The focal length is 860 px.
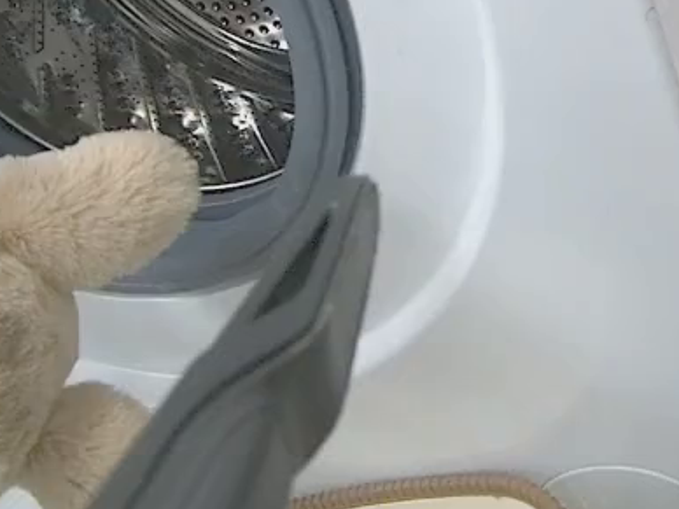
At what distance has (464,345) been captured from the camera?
1.531ft

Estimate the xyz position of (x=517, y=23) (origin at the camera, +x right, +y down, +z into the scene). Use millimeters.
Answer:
(69, -93, 331)

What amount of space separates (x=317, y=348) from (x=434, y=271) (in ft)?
1.23

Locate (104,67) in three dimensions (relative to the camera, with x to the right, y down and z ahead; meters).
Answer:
(-0.145, -0.119, 0.566)

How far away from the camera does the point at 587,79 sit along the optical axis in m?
0.34

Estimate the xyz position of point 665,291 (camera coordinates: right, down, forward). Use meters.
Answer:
(0.156, 0.019, 0.399)

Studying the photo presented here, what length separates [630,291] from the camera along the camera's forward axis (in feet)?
1.33

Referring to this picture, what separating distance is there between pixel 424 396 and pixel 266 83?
8.17 inches

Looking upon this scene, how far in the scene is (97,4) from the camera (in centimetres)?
53.7

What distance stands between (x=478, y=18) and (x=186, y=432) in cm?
30.5

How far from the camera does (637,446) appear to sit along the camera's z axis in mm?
481

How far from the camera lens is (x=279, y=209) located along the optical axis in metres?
0.46

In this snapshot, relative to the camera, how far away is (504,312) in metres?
0.44

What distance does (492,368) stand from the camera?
473 mm

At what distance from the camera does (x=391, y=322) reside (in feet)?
1.62
